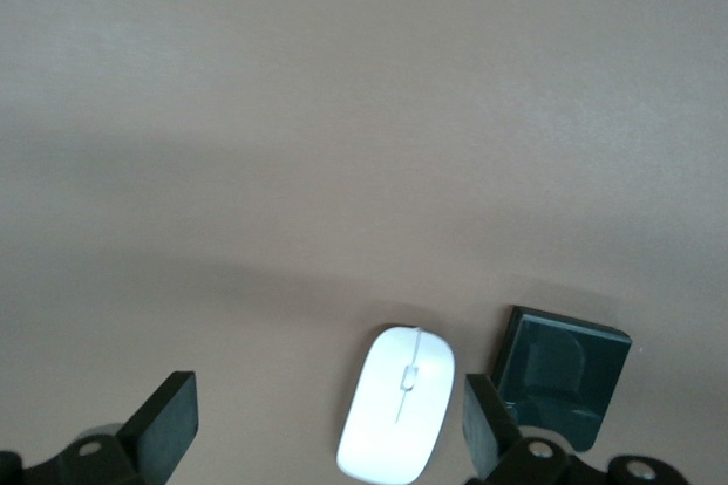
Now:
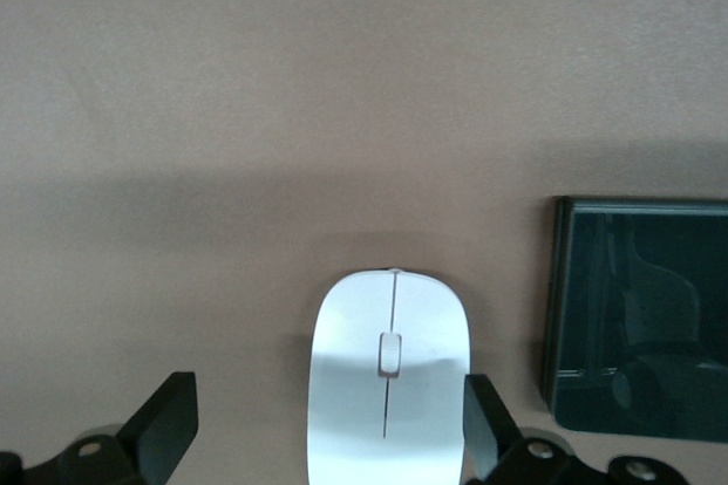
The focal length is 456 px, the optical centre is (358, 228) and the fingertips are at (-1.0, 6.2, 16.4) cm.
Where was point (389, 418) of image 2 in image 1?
[400, 414]
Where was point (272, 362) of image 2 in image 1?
[328, 373]
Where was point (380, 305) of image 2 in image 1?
[408, 348]
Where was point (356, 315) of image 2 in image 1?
[393, 352]
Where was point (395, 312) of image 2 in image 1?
[417, 354]
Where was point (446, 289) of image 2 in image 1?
[445, 345]
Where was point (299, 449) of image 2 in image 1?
[334, 433]
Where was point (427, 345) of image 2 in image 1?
[431, 375]
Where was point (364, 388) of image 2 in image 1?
[389, 395]
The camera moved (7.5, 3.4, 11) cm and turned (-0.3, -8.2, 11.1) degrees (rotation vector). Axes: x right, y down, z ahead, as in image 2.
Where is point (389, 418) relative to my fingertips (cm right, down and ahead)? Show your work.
In image 1: (400, 414)
Lens distortion: small
Without the rotation = (400, 414) rotated by (0.3, 8.2, -11.1) degrees = (503, 398)
Shift in x = 503 - 389 = 114 px
Pixels from centre = 503 - 358 = 145 px
Depth = (focal length * move right - pixels from centre * move ahead) / shift = (456 * 7.5 - 145 * 11) / 114 = (3420 - 1595) / 114 = 1825 / 114 = 16.0 cm
Right of the camera = (x - centre x) * depth / focal length = (389 - 358) * 16.0 / 456 = 1.1 cm
Down from the camera = (y - centre y) * depth / focal length = (418 - 228) * 16.0 / 456 = 6.7 cm
From the fingertips = (right, down, depth) - fingertips = (1.1, 6.7, 16.0) - (-1.0, 6.2, 16.4) = (2.1, 0.5, -0.4) cm
Between the fingers? maybe
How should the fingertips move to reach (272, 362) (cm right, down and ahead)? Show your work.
In image 1: (328, 373)
Lens distortion: small
Without the rotation = (328, 373) rotated by (0.3, 8.2, -11.1) degrees = (421, 368)
Shift in x = 421 - 272 = 149 px
Pixels from centre = 421 - 358 = 63 px
Depth = (focal length * move right - pixels from centre * move ahead) / shift = (456 * 7.5 - 63 * 11) / 149 = (3420 - 693) / 149 = 2727 / 149 = 18.3 cm
Right of the camera = (x - centre x) * depth / focal length = (272 - 358) * 18.3 / 456 = -3.5 cm
Down from the camera = (y - centre y) * depth / focal length = (362 - 228) * 18.3 / 456 = 5.4 cm
From the fingertips = (right, down, depth) - fingertips = (-3.5, 5.4, 18.3) - (-1.0, 6.2, 16.4) = (-2.5, -0.8, 1.9) cm
Between the fingers? no
